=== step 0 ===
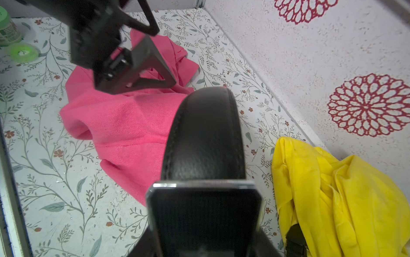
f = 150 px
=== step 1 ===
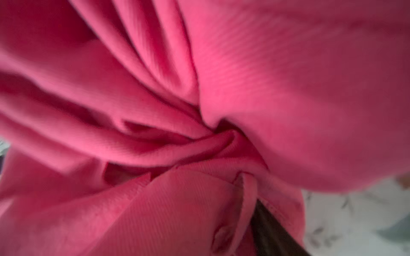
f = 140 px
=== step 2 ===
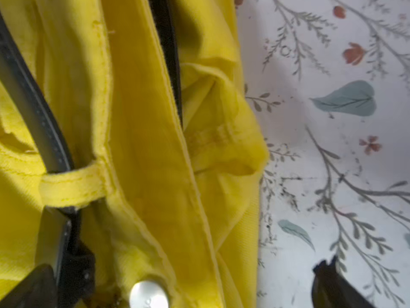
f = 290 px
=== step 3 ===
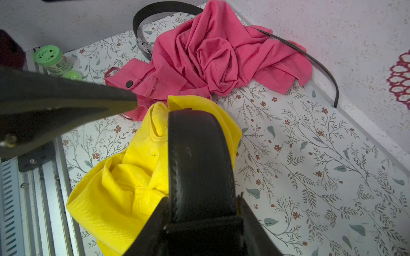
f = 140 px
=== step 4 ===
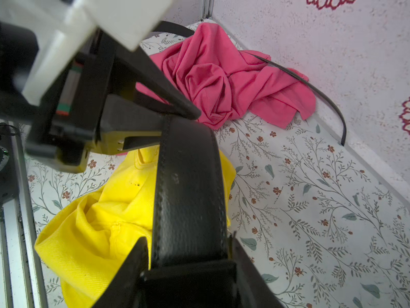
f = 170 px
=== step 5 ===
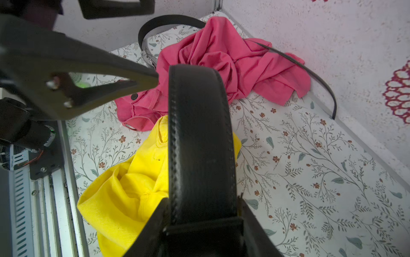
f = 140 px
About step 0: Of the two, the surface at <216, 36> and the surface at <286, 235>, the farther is the surface at <216, 36>.
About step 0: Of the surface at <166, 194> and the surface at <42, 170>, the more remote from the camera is the surface at <42, 170>.
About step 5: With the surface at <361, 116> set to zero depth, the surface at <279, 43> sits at 11.8 cm.
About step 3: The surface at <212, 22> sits 41.6 cm from the camera.
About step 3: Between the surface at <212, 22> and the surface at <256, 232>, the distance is 47.6 cm.
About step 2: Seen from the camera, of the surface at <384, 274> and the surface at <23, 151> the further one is the surface at <384, 274>.
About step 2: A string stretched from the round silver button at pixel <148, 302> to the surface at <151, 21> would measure 10.6 cm.
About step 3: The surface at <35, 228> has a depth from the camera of 29.9 cm.
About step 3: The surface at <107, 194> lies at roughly 19.5 cm from the camera.
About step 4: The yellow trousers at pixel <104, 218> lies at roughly 20.7 cm from the camera.
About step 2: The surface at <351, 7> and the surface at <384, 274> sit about 14.4 cm from each other.
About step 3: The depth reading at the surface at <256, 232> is 6.5 cm.
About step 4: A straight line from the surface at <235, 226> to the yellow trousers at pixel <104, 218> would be 25.7 cm long.
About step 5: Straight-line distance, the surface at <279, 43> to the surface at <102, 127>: 65.8 cm.
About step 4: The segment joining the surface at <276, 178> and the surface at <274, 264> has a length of 16.6 cm.
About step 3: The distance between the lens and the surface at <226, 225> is 6.8 cm.
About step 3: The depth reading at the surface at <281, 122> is 40.7 cm.
